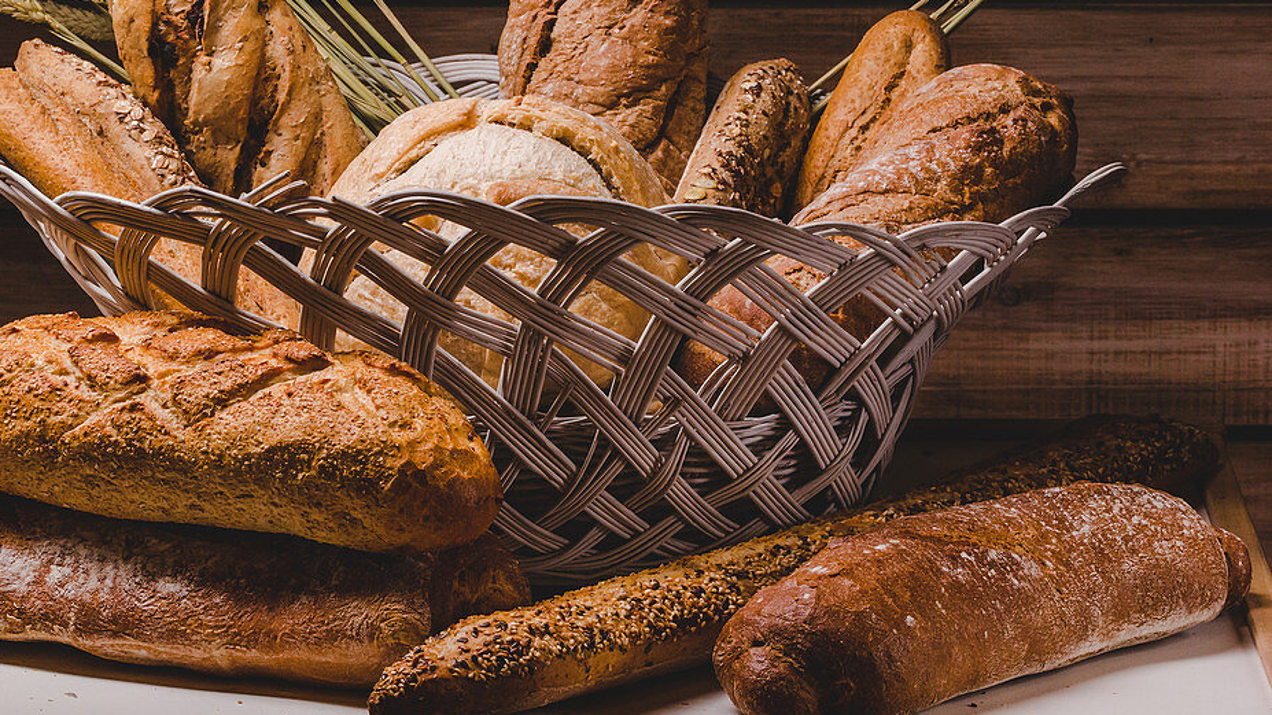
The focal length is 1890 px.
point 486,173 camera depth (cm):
85.1
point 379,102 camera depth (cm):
108.9
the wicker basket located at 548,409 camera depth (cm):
82.0
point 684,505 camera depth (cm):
85.1
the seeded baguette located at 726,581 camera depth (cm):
83.3
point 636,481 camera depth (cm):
84.0
